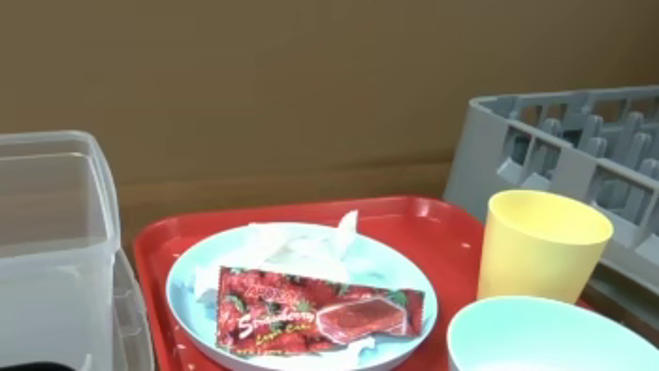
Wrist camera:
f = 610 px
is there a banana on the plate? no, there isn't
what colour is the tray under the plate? the tray is red.
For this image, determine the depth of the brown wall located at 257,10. approx. 58.6 centimetres
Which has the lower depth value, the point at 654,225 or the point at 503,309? the point at 503,309
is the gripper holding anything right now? no, it doesn't look like the gripper is holding or touching anything.
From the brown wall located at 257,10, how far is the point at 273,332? approx. 33.8 centimetres
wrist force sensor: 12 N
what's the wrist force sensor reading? the wrist force sensor reads 12 N.
